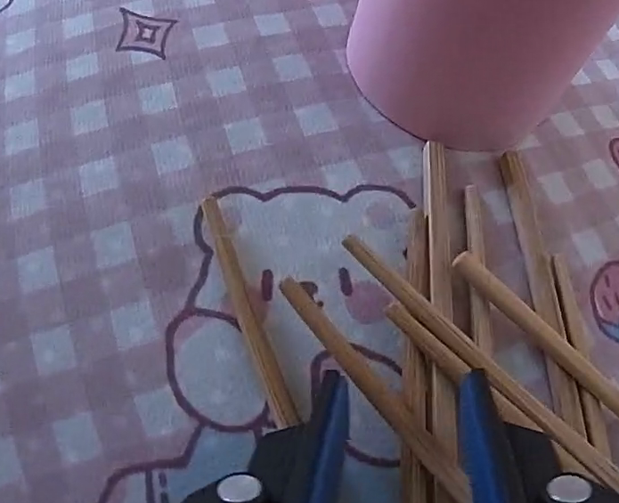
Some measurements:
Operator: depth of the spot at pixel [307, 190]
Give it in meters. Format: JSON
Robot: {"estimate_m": 0.165}
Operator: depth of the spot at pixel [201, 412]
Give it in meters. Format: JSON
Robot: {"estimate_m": 0.133}
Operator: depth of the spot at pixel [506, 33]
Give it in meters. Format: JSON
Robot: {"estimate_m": 0.134}
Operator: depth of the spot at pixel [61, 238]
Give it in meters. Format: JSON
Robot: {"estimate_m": 0.148}
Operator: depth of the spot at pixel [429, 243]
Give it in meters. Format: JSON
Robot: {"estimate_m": 0.158}
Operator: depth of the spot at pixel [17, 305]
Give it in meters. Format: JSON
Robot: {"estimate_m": 0.138}
